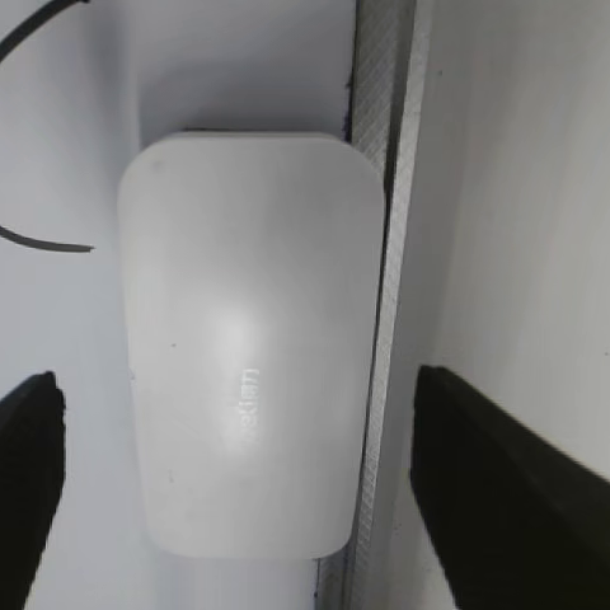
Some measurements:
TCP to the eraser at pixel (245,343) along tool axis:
1.2 inches.
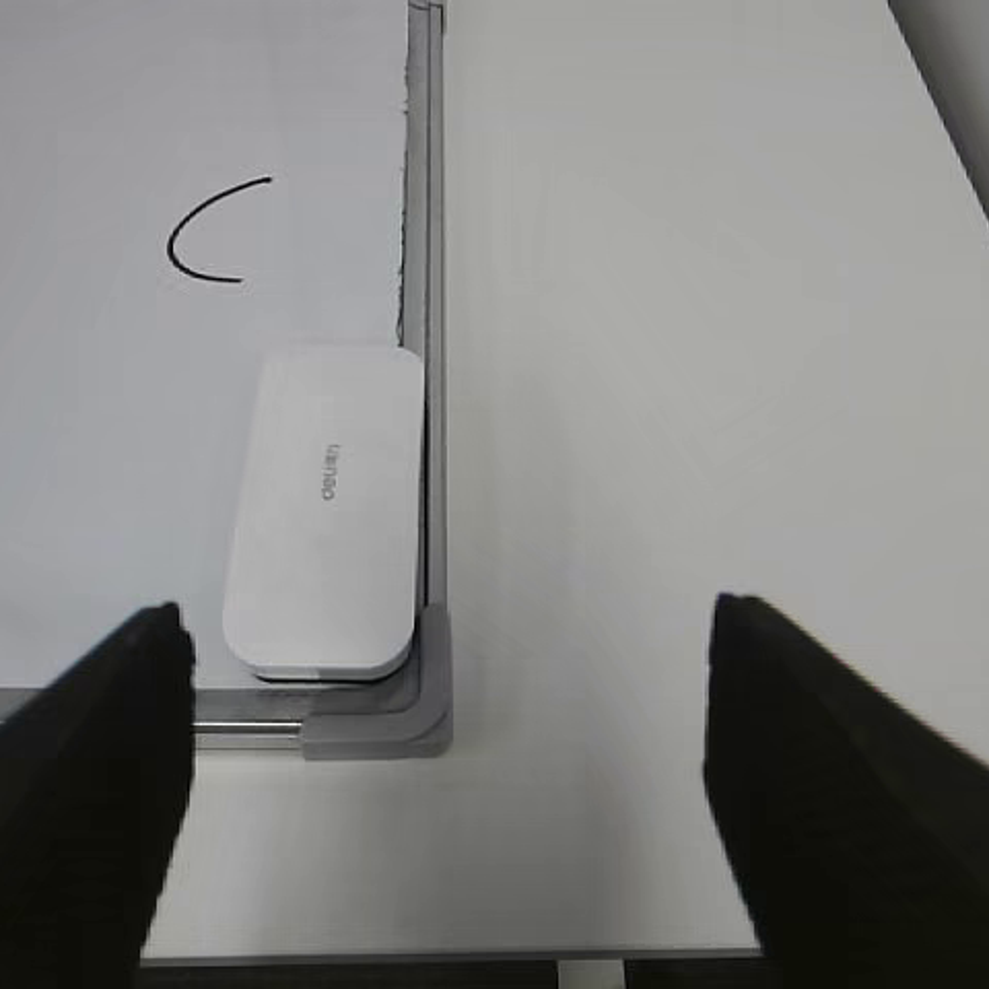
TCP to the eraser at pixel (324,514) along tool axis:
8.1 inches.
